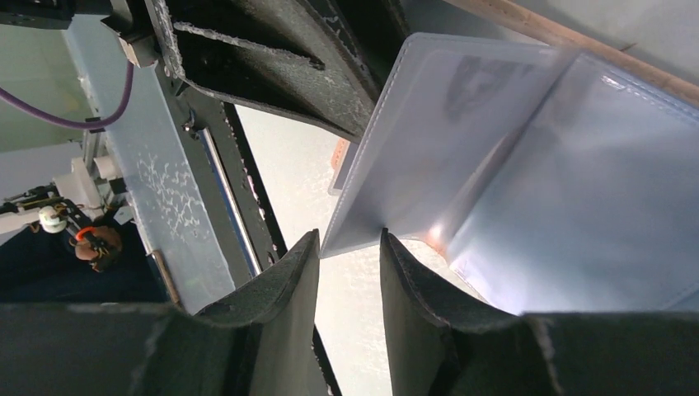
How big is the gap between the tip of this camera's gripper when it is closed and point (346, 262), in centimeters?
8.9

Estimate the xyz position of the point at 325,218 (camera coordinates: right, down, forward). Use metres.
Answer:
(-0.018, 0.013, 0.238)

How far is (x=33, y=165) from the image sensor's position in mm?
1656

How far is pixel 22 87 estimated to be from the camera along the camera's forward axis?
130.7cm

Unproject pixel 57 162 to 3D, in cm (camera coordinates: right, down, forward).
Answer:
(-144.1, -17.2, 171.4)

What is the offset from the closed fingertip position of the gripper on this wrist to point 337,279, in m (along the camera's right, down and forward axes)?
(-0.009, 0.040, 0.098)

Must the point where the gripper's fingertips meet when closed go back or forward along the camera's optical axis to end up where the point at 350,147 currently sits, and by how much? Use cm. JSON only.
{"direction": "forward", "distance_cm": 3.3}

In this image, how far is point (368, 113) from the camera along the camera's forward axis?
0.111 m

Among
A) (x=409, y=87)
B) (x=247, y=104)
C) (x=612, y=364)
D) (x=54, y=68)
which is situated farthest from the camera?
(x=54, y=68)

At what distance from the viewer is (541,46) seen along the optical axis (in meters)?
0.105

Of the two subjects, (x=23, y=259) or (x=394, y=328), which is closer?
(x=394, y=328)

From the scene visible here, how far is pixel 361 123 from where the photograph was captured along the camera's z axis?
0.380 ft

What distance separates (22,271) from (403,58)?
1162 millimetres

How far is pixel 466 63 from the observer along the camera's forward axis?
9.3 cm

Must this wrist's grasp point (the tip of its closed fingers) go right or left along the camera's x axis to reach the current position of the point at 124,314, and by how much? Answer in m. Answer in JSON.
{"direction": "left", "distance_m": 0.020}

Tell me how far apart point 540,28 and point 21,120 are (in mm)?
2054

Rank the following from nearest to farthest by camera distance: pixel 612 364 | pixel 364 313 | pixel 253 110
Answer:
pixel 612 364 → pixel 364 313 → pixel 253 110

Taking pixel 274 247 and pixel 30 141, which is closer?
pixel 274 247

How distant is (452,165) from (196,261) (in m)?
0.433

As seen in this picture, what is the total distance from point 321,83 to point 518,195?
0.081 meters

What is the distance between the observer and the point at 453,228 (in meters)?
0.155

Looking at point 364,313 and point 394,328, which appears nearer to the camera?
point 394,328

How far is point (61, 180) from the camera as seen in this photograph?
33.55 inches

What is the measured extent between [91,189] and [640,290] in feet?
3.424

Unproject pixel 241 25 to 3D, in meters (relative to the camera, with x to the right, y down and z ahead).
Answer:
(-0.035, -0.054, 0.111)

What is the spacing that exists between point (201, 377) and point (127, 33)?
0.121 meters

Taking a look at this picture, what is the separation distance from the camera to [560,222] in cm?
12.1
